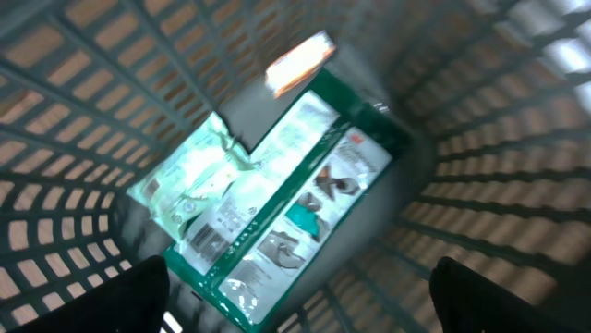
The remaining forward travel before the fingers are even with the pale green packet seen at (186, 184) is 21.2 cm.
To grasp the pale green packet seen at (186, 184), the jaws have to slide left.
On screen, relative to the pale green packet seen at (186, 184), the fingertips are lower.
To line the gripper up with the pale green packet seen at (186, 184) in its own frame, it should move 12.1 cm to the left and 8.8 cm down.
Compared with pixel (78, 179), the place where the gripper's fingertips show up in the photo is lower.
